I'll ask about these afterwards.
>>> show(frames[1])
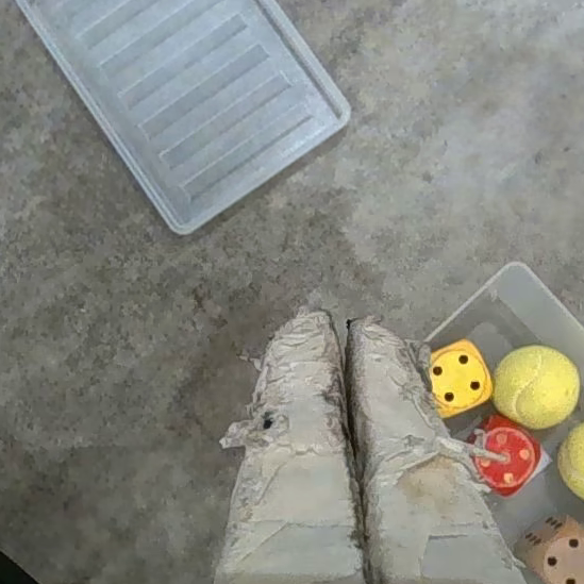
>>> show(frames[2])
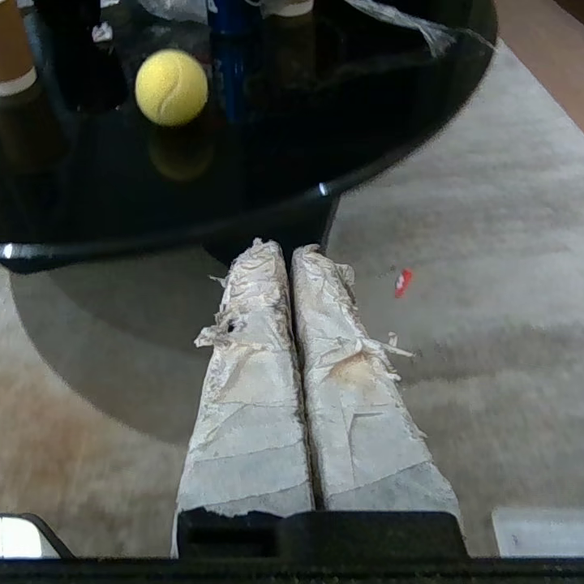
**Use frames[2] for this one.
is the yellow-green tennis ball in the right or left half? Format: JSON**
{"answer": "left"}

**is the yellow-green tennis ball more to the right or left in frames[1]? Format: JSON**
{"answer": "right"}

